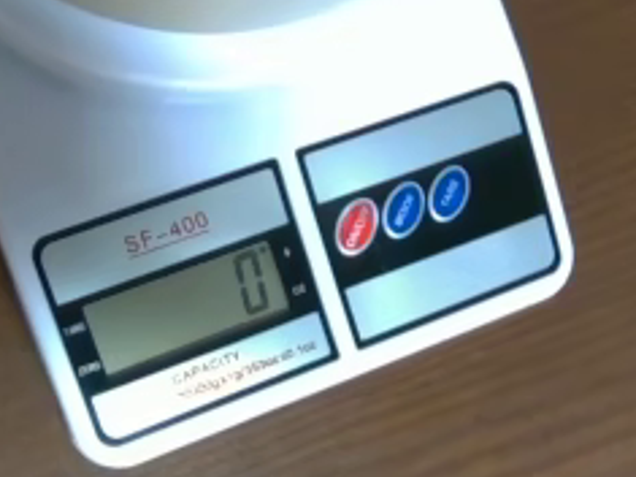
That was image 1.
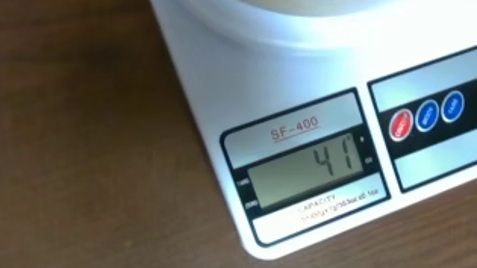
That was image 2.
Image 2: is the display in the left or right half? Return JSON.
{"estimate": "right"}
